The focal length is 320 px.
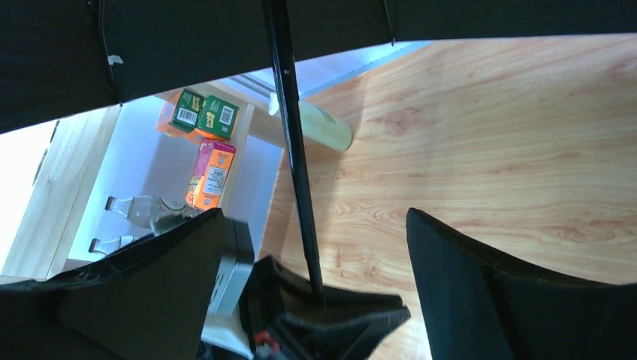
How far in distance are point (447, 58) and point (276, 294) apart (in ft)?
1.72

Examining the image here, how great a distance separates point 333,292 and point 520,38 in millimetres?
464

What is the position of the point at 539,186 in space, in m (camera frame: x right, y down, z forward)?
(0.273, 0.010, 0.388)

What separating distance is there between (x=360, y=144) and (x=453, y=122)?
0.21 metres

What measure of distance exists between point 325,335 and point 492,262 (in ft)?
0.53

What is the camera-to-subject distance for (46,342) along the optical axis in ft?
0.18

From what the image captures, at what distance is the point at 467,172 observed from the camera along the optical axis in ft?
1.53

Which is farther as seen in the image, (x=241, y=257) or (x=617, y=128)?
(x=617, y=128)

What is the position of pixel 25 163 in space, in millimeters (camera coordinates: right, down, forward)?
(-467, -23, 513)

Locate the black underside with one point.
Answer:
[188,45]

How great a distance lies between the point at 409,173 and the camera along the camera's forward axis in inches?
21.65

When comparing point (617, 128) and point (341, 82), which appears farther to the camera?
point (341, 82)

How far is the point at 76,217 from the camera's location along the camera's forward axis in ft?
1.54

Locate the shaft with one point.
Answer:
(289, 135)

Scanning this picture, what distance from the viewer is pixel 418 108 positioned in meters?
0.58

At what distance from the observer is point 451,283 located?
9.8 cm

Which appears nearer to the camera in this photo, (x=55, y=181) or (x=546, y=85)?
(x=546, y=85)

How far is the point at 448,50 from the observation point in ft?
1.84

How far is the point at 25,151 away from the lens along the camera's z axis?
516mm
